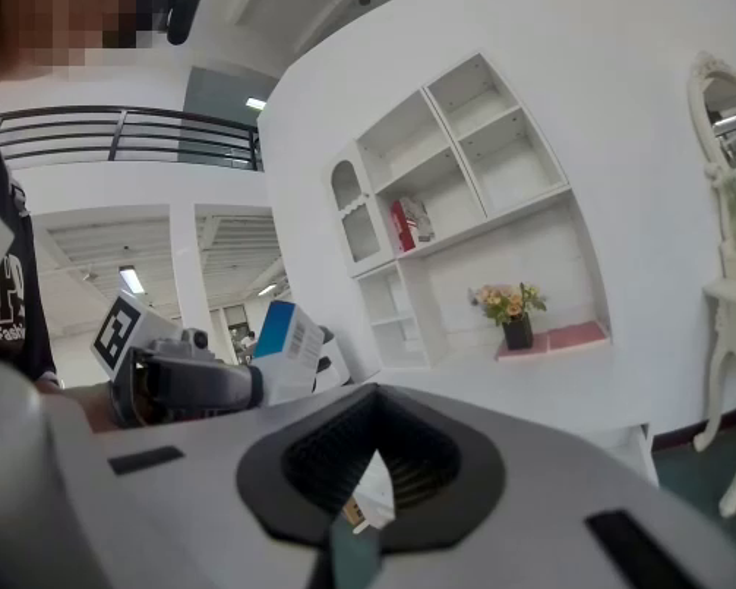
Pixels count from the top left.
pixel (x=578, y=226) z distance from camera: 2ft
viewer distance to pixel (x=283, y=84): 6ft
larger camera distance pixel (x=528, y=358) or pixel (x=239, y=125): pixel (x=239, y=125)
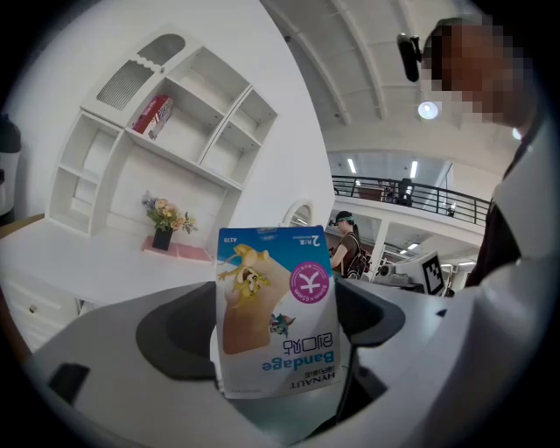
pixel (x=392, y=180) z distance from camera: 11ft
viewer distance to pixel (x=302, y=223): 6ft
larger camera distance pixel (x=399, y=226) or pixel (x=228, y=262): pixel (x=399, y=226)
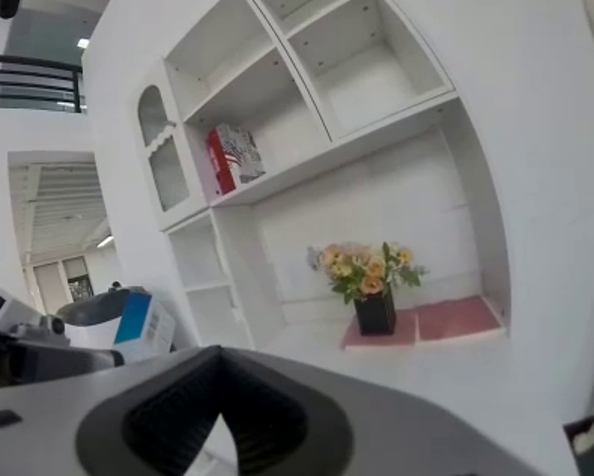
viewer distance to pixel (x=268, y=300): 3ft
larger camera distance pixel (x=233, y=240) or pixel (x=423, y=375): pixel (x=233, y=240)
